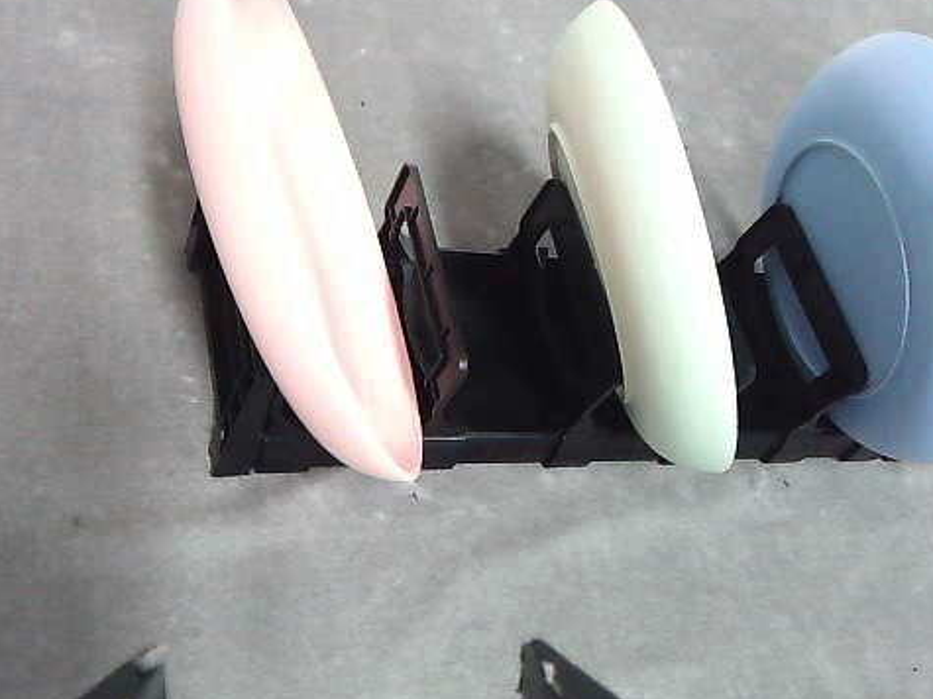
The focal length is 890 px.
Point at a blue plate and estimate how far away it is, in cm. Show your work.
Pixel: (865, 163)
Opposite edges: (861, 44), (861, 442)
Size in pixels = 442 − 44 = 398 px
Physical size ≈ 18.1 cm
Distance from the camera = focal length × physical size ÷ size in pixels = 890 × 18.1 ÷ 398 = 40.5 cm
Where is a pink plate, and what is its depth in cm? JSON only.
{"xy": [272, 161], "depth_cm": 26.3}
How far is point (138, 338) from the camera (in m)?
0.39
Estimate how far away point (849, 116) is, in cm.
38.6
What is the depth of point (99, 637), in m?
0.33
